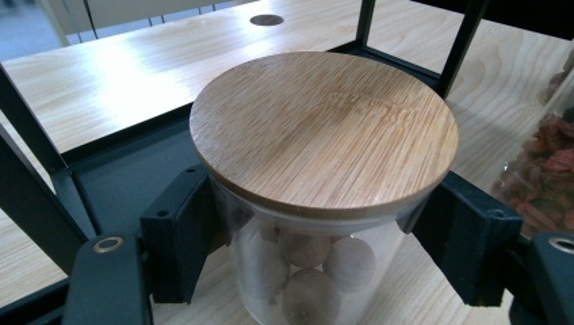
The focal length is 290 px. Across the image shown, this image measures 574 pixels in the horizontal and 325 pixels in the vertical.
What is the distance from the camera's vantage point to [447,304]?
141 millimetres

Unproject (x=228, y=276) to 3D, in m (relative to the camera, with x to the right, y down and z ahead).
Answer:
(-0.030, 0.058, 0.149)

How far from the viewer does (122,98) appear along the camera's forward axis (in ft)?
0.89

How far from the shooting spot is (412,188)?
0.06 m

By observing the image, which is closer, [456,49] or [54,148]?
[54,148]

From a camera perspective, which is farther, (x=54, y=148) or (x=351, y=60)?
(x=54, y=148)

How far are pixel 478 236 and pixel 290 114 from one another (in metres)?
0.05

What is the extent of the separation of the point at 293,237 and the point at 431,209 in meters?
0.05

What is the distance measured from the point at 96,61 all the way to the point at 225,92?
13.05 inches

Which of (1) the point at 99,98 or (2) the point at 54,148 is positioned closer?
(2) the point at 54,148

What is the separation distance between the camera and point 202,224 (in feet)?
0.26

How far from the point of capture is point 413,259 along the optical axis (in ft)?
0.52

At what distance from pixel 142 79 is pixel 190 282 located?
0.28 m

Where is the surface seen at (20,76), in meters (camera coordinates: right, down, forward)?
(-0.277, -0.090, 0.304)

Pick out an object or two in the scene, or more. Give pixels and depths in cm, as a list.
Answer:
- nut jar (305, 278): 7.2 cm

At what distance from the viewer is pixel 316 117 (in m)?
0.07

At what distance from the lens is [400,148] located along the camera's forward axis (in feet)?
0.21

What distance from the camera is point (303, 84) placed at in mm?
82
